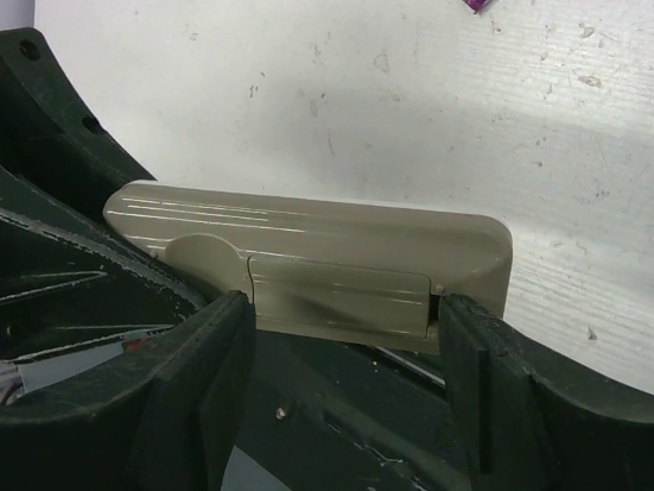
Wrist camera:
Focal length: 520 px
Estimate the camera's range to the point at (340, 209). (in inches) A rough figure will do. 6
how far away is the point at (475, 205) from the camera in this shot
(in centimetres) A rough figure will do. 28
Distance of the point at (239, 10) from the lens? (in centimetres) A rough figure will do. 38
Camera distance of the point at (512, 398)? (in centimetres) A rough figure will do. 8
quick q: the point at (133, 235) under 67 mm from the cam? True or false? False
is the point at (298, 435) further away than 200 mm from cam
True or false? True
